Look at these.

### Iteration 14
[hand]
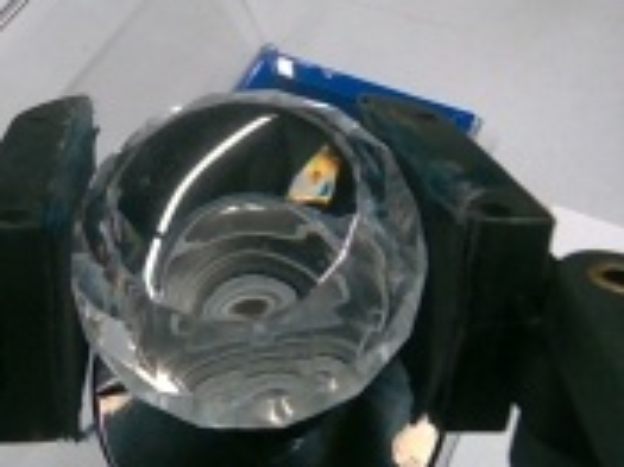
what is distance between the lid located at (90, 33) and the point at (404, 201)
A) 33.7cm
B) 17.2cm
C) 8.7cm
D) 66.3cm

B) 17.2cm

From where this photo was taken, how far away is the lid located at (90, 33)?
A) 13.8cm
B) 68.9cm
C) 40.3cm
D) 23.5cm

D) 23.5cm


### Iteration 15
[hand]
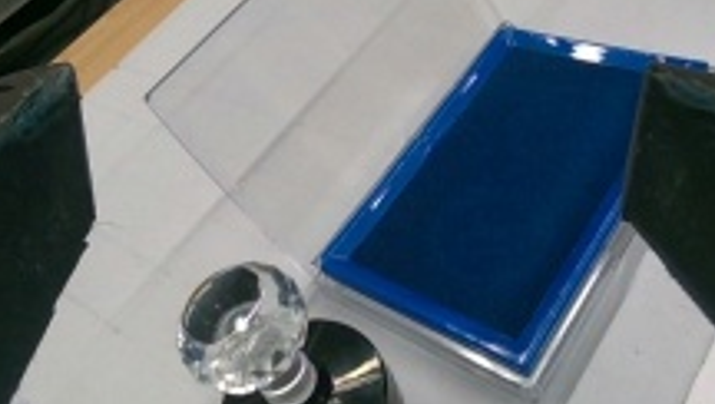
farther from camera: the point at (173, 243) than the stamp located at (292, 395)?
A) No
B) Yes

B) Yes

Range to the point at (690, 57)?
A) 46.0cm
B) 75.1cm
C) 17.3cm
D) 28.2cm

D) 28.2cm

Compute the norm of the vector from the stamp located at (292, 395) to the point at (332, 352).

2.0cm.


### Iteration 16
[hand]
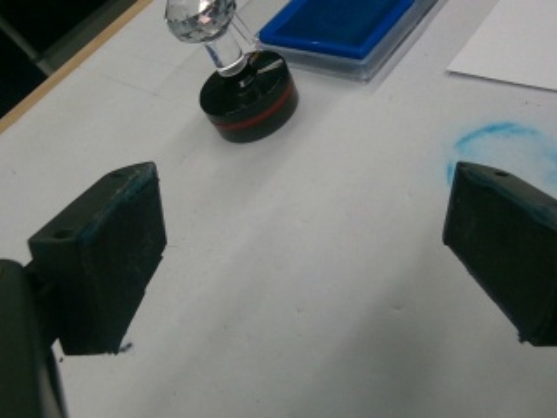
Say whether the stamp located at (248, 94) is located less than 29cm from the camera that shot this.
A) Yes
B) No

A) Yes

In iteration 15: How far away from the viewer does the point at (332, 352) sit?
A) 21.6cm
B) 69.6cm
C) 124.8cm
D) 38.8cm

A) 21.6cm

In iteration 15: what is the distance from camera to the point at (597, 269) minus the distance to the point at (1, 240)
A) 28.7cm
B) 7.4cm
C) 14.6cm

C) 14.6cm

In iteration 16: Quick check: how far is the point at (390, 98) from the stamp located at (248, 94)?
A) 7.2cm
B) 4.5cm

A) 7.2cm

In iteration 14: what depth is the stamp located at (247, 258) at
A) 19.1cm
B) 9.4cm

B) 9.4cm

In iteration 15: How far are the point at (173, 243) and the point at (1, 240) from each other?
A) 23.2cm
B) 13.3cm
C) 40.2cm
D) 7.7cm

A) 23.2cm

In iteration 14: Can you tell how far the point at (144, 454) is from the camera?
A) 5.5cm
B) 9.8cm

B) 9.8cm

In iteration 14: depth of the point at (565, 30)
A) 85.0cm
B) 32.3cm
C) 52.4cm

B) 32.3cm

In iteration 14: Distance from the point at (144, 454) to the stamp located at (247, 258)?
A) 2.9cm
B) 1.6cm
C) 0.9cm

A) 2.9cm

